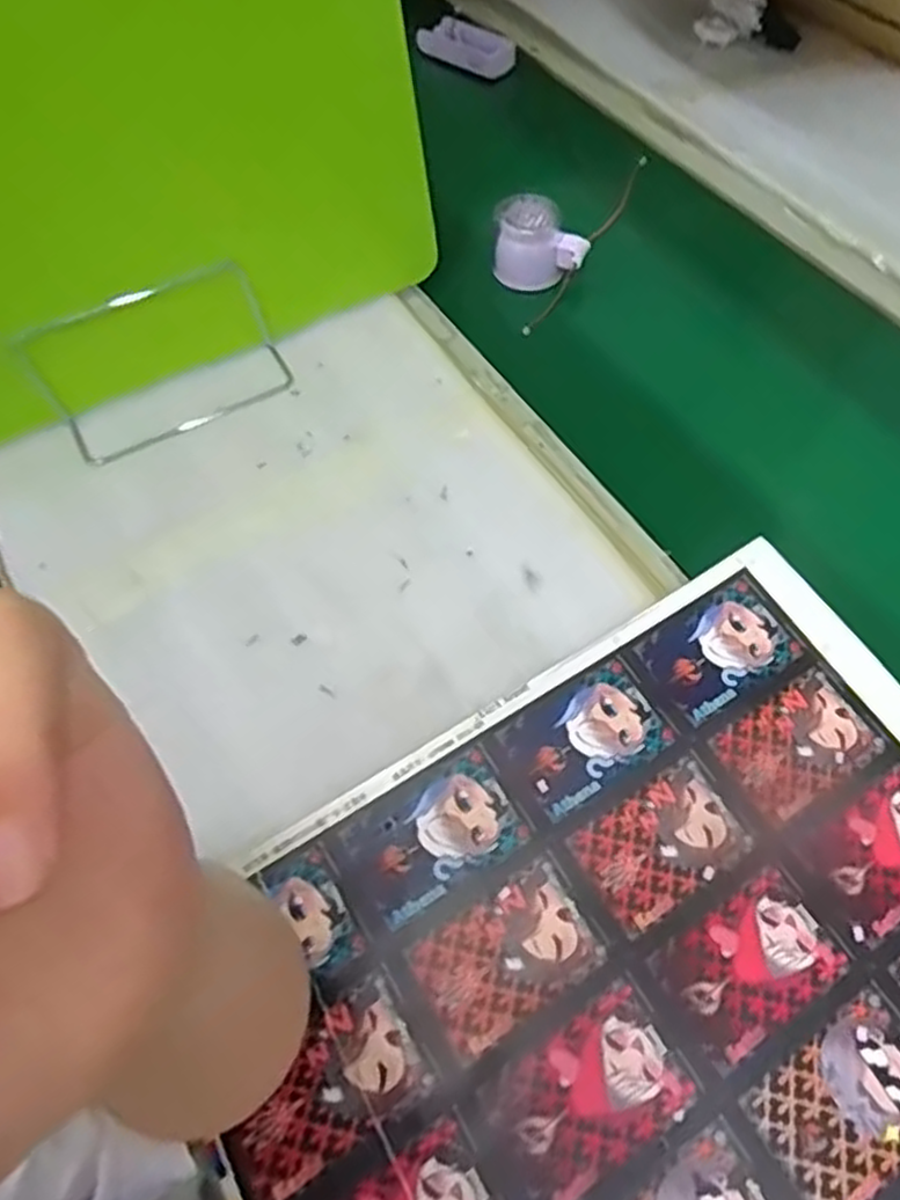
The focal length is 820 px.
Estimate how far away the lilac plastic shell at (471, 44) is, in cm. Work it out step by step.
Endpoints: (419, 29), (515, 65)
Real size ≈ 11.8 cm
Size in the image = √((515 − 419)² + (65 − 29)²) = 103 px
Distance from the camera = focal length × real size ÷ size in the image = 820 × 11.8 ÷ 103 = 93.9 cm
